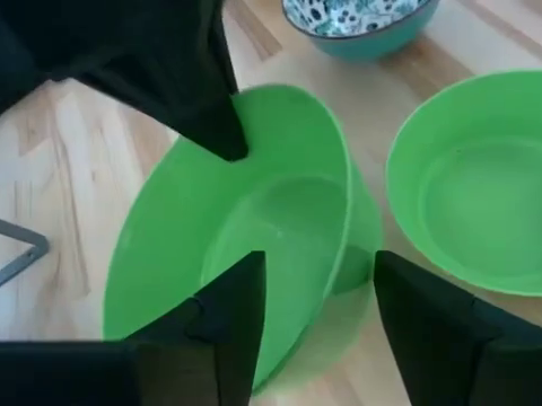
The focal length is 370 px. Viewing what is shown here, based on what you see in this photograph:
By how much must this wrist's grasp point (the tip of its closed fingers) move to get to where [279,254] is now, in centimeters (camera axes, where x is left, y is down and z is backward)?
(1.2, 0.3, -5.8)

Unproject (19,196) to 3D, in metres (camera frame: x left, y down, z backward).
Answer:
(0.262, -0.006, -0.392)

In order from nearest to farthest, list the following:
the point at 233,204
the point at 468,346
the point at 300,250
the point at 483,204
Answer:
the point at 468,346 < the point at 300,250 < the point at 233,204 < the point at 483,204

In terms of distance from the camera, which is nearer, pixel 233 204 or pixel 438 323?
pixel 438 323

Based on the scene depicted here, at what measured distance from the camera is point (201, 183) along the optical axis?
176 millimetres

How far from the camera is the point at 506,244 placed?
19.1 centimetres

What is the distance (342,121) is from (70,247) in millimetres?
258

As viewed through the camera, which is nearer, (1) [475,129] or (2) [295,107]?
(2) [295,107]

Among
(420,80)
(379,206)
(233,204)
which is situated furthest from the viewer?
(420,80)

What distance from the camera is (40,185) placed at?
38.7cm

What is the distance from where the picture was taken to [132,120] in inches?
14.62

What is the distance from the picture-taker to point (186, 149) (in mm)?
169

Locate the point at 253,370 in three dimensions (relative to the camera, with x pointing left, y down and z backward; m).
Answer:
(0.004, 0.040, -0.088)

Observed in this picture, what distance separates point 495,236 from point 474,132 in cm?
6.5

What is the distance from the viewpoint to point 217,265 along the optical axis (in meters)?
0.179

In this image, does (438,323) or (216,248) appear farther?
(216,248)

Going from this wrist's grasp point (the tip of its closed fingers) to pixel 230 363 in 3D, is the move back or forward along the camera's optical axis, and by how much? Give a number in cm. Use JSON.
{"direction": "back", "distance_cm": 4.0}

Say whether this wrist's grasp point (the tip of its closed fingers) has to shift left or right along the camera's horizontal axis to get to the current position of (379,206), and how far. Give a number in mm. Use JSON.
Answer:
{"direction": "right", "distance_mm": 54}

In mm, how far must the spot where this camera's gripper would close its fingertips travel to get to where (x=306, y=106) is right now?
62

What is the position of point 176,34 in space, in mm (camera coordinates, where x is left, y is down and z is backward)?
(29, -53, -116)

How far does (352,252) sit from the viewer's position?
0.098 metres

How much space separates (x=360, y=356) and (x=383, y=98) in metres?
0.178

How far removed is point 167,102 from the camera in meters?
0.139

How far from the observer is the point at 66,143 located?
40.0 cm

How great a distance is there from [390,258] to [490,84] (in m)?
0.150

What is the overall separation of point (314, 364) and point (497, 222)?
0.491ft

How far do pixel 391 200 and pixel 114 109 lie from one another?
32.1cm
